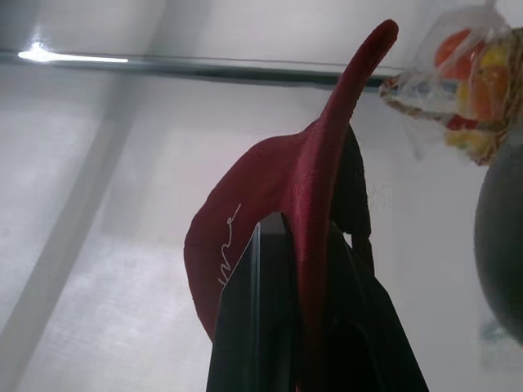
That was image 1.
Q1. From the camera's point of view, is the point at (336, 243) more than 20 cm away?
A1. No.

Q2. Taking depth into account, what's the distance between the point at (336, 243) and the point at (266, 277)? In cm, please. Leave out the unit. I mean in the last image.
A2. 2.0

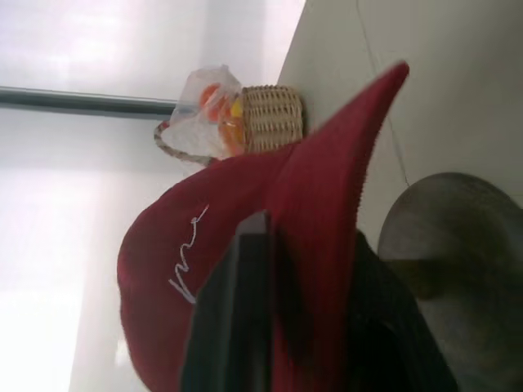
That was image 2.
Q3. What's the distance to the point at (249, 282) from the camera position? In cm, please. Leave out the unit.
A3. 6.4

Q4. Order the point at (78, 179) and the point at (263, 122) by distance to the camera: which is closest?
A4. point at (263, 122)

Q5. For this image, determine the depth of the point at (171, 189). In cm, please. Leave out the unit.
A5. 16.1

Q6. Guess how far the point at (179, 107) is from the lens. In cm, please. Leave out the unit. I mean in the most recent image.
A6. 61.2

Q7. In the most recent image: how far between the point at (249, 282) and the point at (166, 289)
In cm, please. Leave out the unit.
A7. 8.0

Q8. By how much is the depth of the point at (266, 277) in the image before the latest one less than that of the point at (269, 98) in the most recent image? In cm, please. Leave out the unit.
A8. 50.4

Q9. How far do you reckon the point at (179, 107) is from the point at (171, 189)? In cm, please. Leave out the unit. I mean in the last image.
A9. 49.3

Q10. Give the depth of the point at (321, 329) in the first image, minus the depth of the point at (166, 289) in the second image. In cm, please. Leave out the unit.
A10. -6.9

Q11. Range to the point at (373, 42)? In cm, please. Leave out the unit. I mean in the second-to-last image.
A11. 8.1

